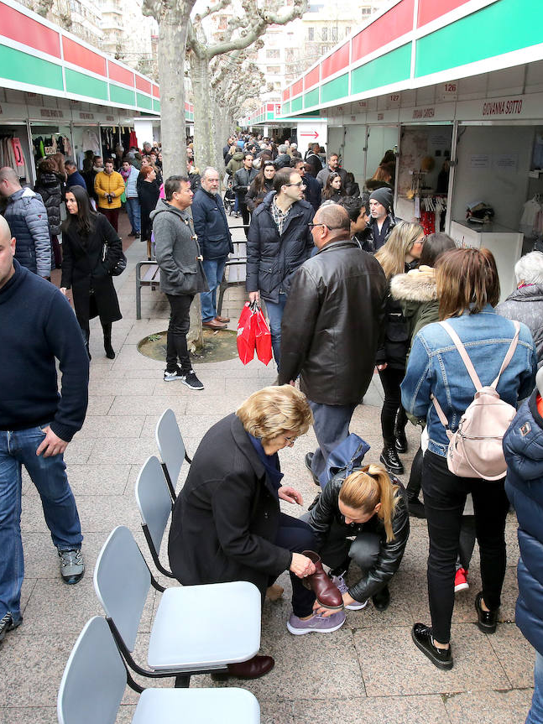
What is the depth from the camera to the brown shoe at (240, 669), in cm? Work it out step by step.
Edge pixels: (214, 679), (274, 659)
Actual size parallel to the image plane ~ 27.0 cm
Size in the image = sqrt((274 - 214)**2 + (679 - 659)**2) = 63 px
Focal length ~ 630 px
Depth = focal length * actual size / size in the image = 630 * 27.0 / 63 = 270.0 cm
